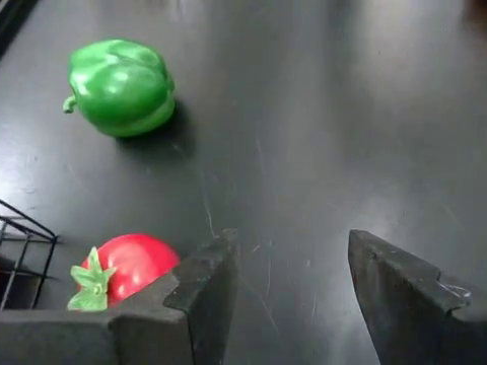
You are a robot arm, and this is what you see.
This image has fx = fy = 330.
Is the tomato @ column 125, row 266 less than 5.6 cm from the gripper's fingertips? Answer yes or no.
no
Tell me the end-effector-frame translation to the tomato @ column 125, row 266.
left by 9.3 cm / down by 5.6 cm / forward by 7.0 cm
